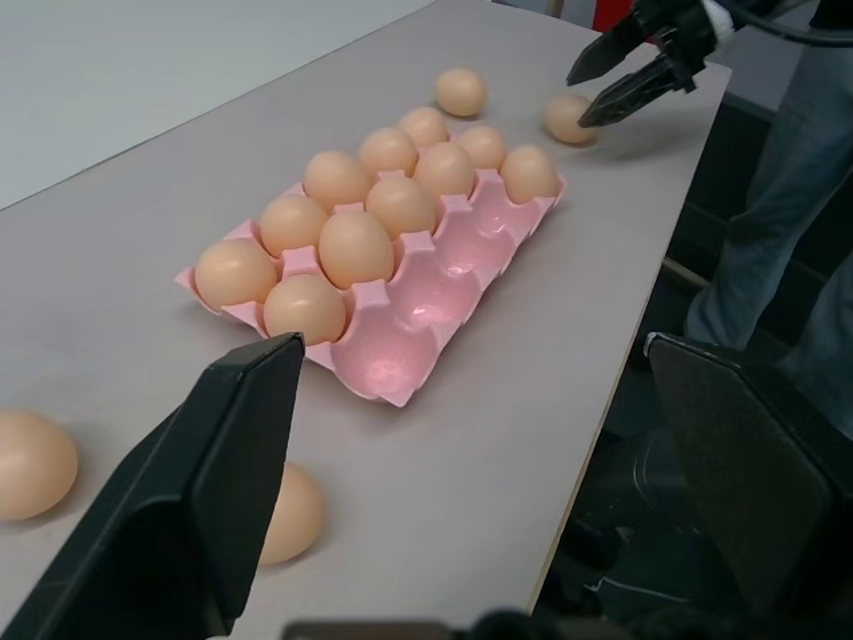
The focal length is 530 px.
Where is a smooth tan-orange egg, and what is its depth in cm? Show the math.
Position in the image: (303, 303)
Opposite edges: (264, 310), (344, 310)
Size in the image = 344 - 264 = 80 px
True size ≈ 3.6 cm
Distance = focal length * true size / size in the image = 530 * 3.6 / 80 = 23.9 cm
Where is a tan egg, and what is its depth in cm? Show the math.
Position in the image: (36, 450)
Opposite edges: (39, 415), (39, 512)
Size in the image = 512 - 415 = 97 px
True size ≈ 3.5 cm
Distance = focal length * true size / size in the image = 530 * 3.5 / 97 = 19.1 cm
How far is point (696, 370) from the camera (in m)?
0.09
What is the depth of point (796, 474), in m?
0.06
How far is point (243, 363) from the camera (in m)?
0.08
